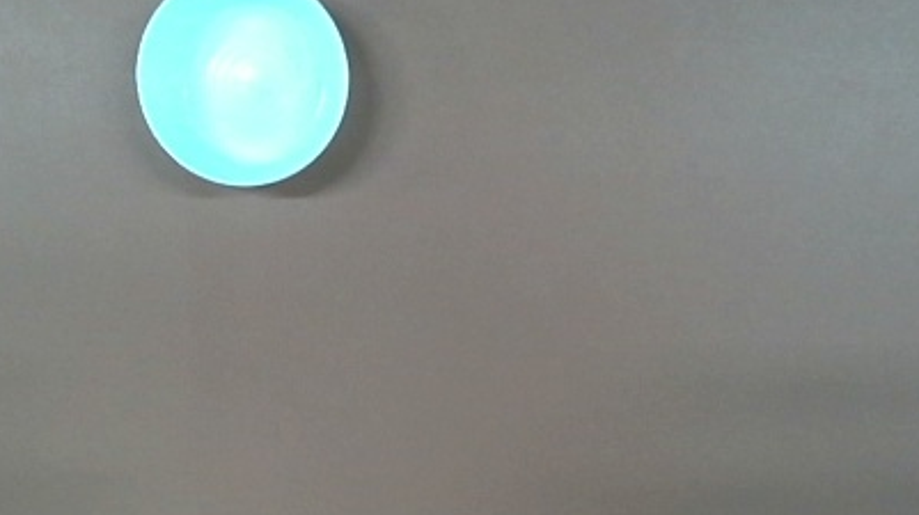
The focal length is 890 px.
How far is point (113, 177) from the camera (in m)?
0.556
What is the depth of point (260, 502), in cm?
59.3
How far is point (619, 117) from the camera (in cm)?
53.7
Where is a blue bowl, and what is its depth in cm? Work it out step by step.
Location: (239, 58)
Endpoints: (136, 76), (347, 76)
Span in the image = 347 − 136 = 211 px
Physical span ≈ 12.2 cm
Distance from the camera = focal length × physical span ÷ span in the image = 890 × 12.2 ÷ 211 = 51.5 cm
